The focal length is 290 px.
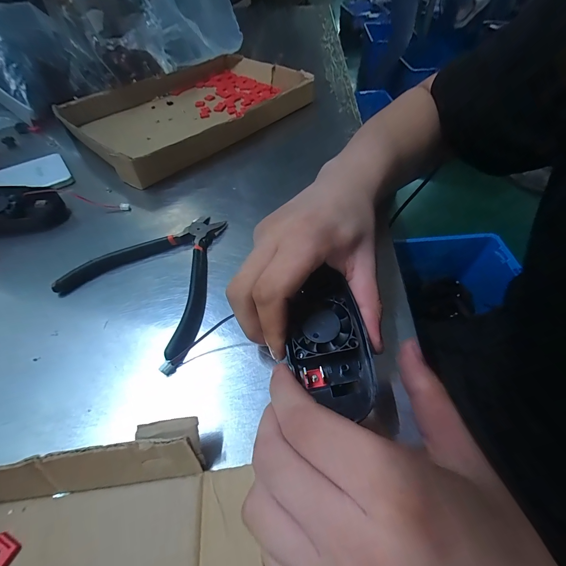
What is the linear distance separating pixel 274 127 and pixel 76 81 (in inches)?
13.28

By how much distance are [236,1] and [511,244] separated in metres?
1.993

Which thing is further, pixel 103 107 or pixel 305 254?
pixel 103 107

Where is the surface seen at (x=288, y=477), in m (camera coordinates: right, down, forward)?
(0.002, 0.081, 0.118)

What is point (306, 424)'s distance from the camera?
0.121m

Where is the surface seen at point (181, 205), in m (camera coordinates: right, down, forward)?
(-0.111, -0.084, 0.318)

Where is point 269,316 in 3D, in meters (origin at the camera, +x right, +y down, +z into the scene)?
(-0.008, 0.019, 0.162)

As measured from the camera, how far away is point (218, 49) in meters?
0.602

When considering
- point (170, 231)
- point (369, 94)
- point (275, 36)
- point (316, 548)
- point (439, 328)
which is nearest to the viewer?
point (316, 548)

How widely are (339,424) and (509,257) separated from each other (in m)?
1.054

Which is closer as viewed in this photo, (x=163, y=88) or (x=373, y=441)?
(x=373, y=441)

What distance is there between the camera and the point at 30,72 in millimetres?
443

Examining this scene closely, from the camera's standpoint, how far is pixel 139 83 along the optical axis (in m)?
0.465

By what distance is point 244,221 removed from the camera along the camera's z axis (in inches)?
11.75

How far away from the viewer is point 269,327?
166 mm

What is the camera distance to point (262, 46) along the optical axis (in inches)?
44.37

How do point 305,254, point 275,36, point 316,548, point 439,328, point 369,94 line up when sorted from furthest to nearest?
point 369,94 > point 275,36 > point 439,328 > point 305,254 > point 316,548

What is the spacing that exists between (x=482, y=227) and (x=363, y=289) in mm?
1792

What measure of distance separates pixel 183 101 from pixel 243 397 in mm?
502

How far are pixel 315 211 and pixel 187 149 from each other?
0.242m

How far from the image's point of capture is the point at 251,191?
1.081ft

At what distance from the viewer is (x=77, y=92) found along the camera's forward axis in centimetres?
48.3

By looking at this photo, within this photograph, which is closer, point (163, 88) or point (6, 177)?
point (6, 177)
